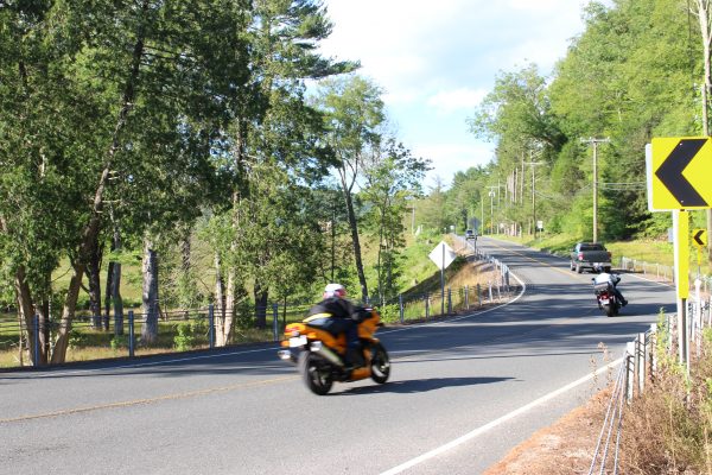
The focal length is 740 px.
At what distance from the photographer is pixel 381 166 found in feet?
166

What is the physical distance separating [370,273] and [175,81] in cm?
4855

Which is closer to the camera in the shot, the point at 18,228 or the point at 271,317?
the point at 18,228

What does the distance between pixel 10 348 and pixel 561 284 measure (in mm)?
30899

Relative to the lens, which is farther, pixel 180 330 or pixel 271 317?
pixel 271 317

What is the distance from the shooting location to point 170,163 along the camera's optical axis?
65.9ft

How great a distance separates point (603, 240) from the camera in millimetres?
77875

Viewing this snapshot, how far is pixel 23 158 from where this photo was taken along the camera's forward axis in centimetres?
1792

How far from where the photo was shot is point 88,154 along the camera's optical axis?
20.0 m

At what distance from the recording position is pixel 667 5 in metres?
56.8

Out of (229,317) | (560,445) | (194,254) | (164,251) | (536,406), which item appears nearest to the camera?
(560,445)

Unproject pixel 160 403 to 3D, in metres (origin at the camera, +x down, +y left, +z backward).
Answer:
(2.24, 2.64, -10.08)

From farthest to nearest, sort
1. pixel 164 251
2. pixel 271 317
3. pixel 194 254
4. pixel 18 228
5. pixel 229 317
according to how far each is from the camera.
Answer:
pixel 271 317
pixel 194 254
pixel 229 317
pixel 164 251
pixel 18 228

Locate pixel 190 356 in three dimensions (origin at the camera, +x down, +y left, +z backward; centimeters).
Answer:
(267, 371, -1667)

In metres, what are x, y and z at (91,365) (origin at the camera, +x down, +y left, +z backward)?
(2.61, 5.39, -15.20)

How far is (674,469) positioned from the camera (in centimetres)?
580

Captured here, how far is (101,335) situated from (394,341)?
2364 cm

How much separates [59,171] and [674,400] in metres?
17.0

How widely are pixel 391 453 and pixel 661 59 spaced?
5425 centimetres

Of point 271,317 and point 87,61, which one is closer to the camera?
point 87,61

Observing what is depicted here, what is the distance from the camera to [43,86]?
712 inches

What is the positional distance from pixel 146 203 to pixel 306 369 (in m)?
10.9

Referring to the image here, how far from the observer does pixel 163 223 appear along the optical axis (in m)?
20.2
